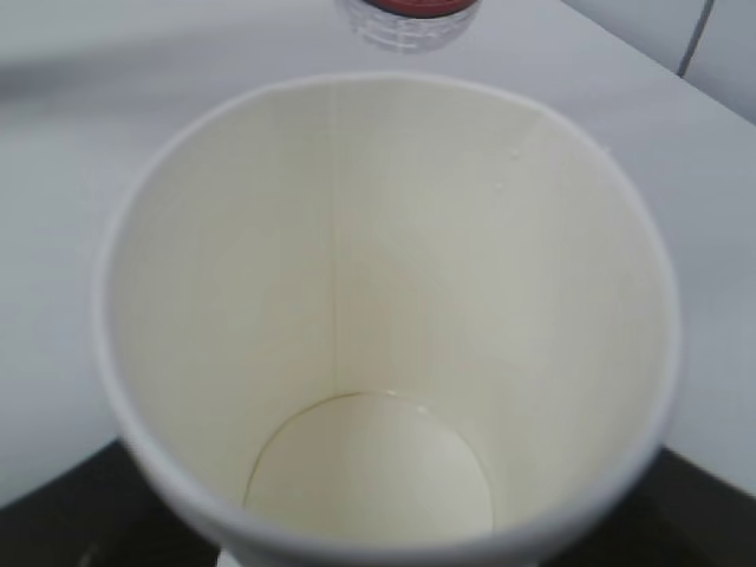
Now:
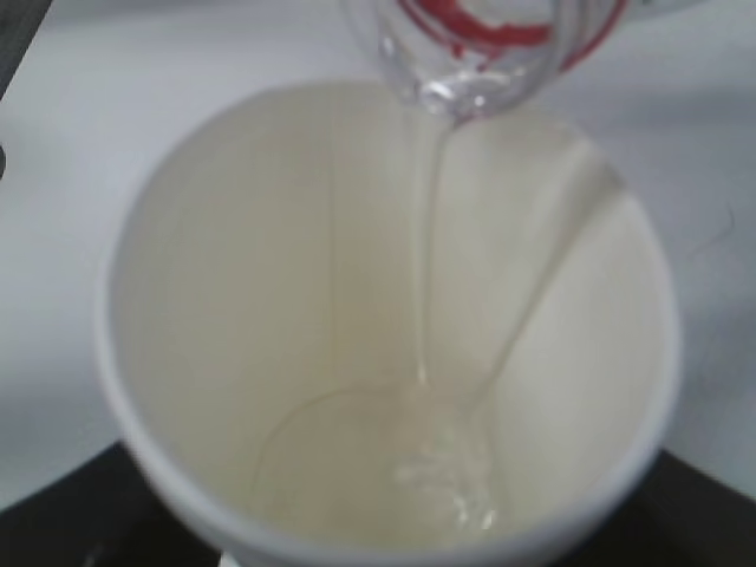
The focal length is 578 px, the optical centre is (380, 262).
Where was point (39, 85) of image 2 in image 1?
out of view
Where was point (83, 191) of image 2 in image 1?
out of view
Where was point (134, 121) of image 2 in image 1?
out of view
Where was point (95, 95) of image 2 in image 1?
out of view
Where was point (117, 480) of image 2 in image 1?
on the gripper
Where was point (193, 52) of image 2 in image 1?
out of view
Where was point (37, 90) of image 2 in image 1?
out of view
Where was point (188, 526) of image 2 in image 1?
on the gripper
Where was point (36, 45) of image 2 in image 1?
out of view
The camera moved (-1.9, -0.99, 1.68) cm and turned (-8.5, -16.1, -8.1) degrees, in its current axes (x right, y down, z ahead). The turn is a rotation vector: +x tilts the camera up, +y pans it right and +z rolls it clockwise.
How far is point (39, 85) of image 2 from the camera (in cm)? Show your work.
Same point in image 1: out of view, so can't triangulate
Depth ~ 37.9 cm
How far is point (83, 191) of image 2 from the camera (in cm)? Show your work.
Same point in image 1: out of view, so can't triangulate
Depth ~ 30.8 cm
